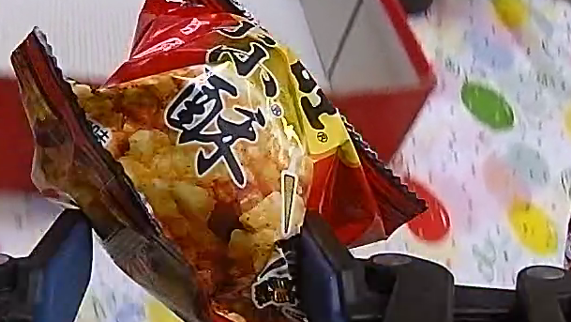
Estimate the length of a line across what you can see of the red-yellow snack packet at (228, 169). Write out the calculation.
Physical size ≈ 5.8 cm
Edges: (128, 273), (314, 82)
Size in the image = √((314 − 128)² + (273 − 82)²) = 267 px
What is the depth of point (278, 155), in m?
0.139
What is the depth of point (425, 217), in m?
0.438
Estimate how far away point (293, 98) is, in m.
0.151
